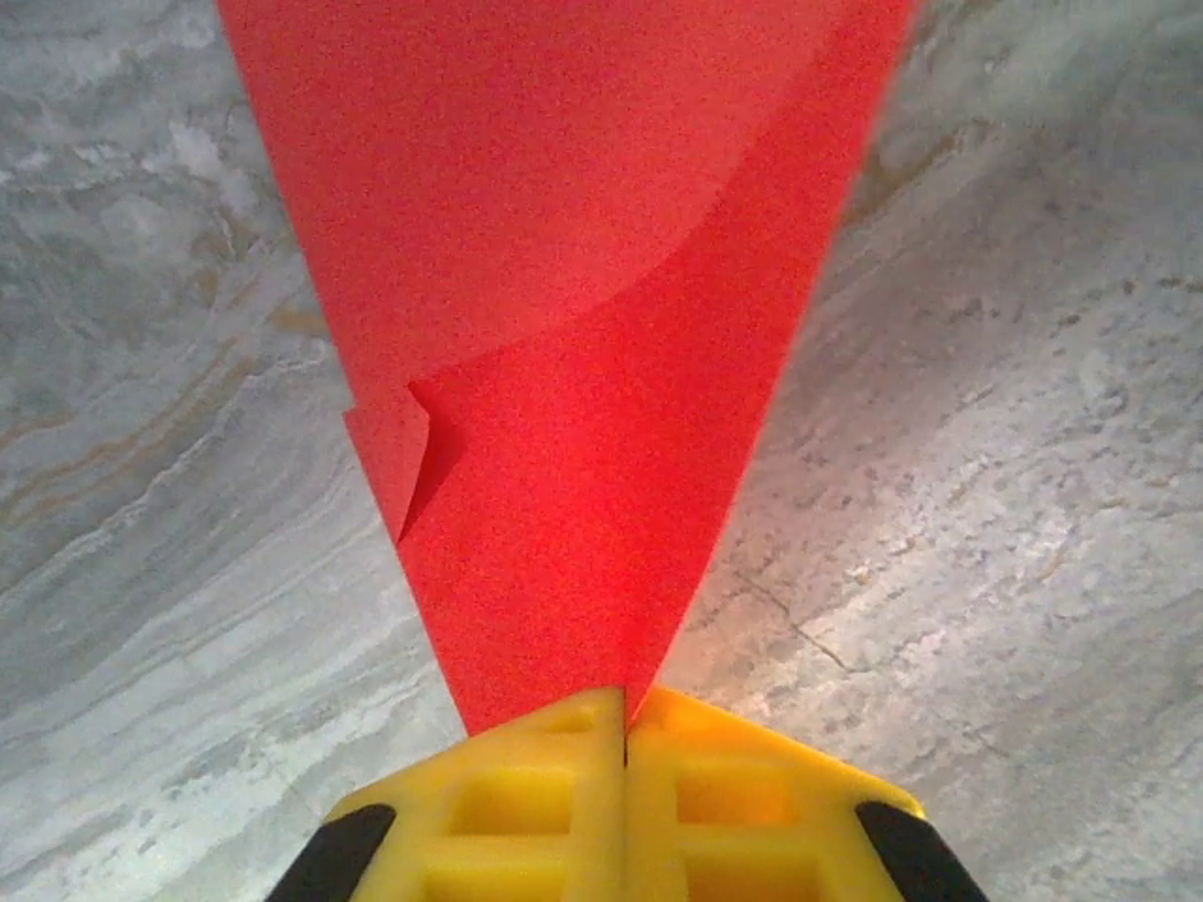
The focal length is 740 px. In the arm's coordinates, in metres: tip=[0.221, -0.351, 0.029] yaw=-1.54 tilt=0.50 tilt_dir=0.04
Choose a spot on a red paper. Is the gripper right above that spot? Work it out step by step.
Red paper: pixel (566, 207)
Where the gripper would land: (621, 701)
Error right in the image ≈ -0.008 m
Error up in the image ≈ 0.069 m
Image right, in the arm's axes = (cos(yaw), sin(yaw)) = (cos(-1.54), sin(-1.54)) = (0.031, -1.000)
Image up, in the arm's axes = (-sin(yaw), cos(yaw)) = (1.000, 0.031)
Move = error right × image right + error up × image up = -0.008 × (0.031, -1.000) + 0.069 × (1.000, 0.031) = (0.069, 0.010) m
Goal = tip + move = (0.221, -0.351) + (0.069, 0.010) = (0.290, -0.341) m
Length of the move = √(0.069² + 0.010²) = 0.070 m
Lined up (within 0.02 m)? 0.070 ≥ 0.02, so no
